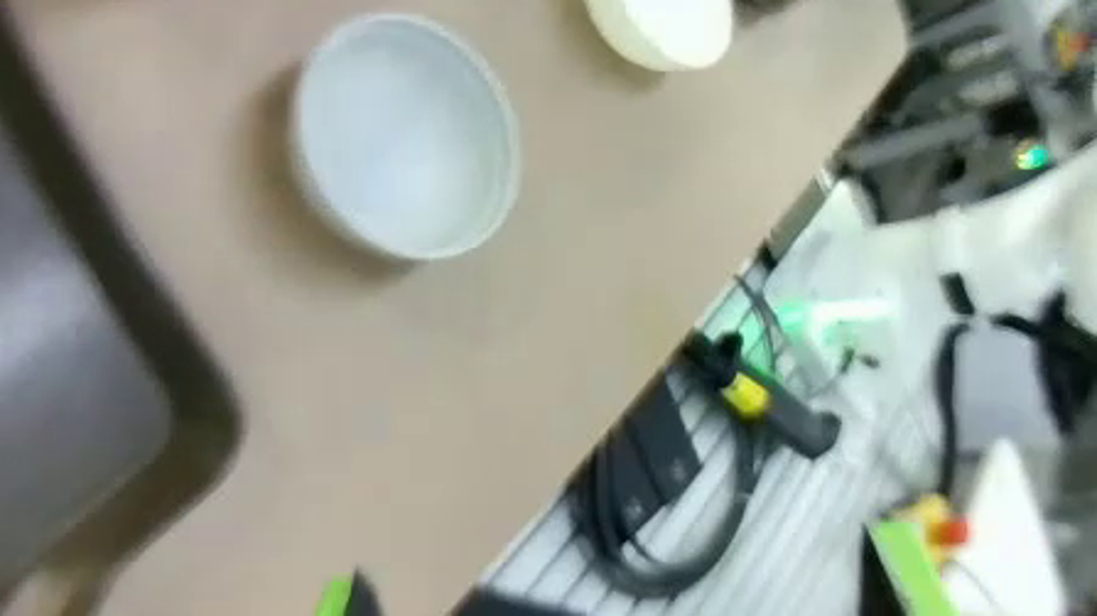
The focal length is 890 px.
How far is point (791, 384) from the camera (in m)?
0.803
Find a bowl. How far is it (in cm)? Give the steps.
Position in the image: (403, 121)
Opposite edges: (404, 15), (404, 258)
Size in pixels = 258 - 15 = 243 px
Physical size ≈ 11.1 cm
Distance = focal length * physical size / size in pixels = 890 * 11.1 / 243 = 40.7 cm
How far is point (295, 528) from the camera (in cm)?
36.0
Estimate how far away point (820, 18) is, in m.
0.729
